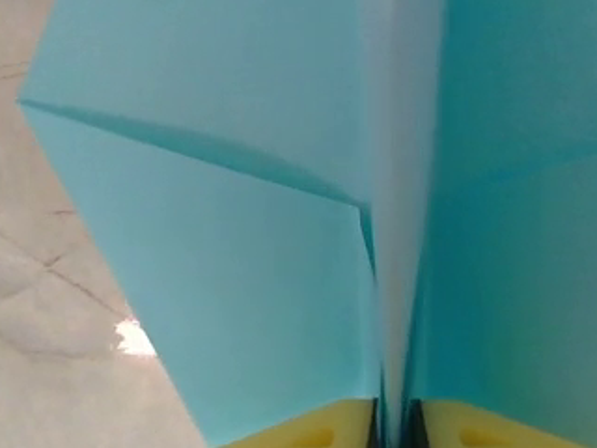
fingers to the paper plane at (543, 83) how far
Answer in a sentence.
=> Measured at the fingertips, my distance to the paper plane at (543, 83) is 5.3 cm.
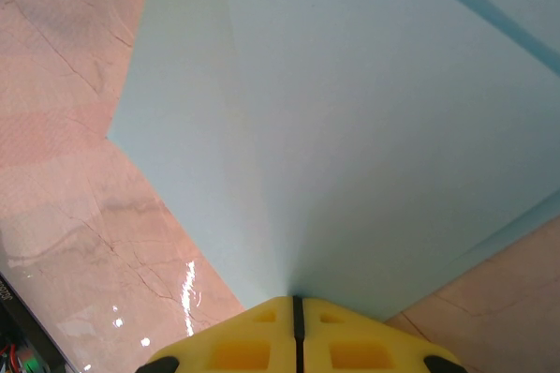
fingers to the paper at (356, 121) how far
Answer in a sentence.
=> Measured at the fingertips, my distance to the paper at (356, 121) is 5.3 cm.
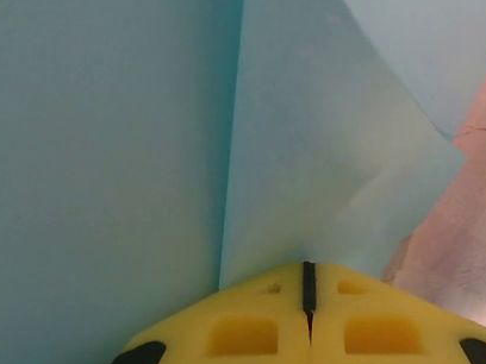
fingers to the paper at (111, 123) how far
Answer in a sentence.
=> Measured at the fingertips, my distance to the paper at (111, 123) is 5.4 cm.
